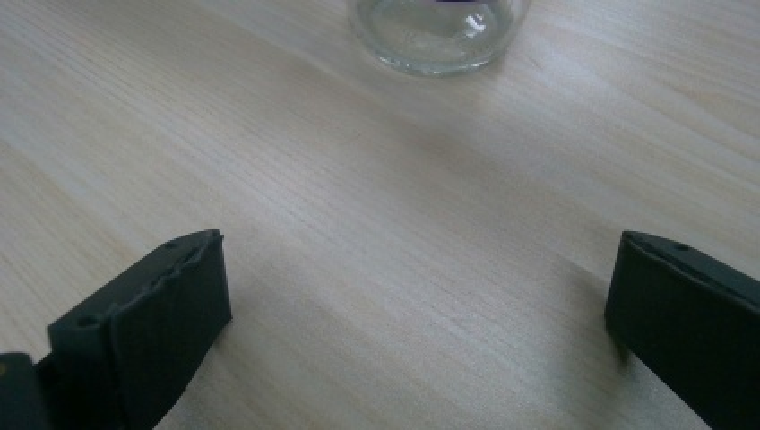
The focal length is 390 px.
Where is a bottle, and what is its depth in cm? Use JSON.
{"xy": [436, 38], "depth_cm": 14.1}
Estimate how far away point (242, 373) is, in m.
0.092
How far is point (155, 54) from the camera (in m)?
0.140
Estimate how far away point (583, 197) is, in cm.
11.4
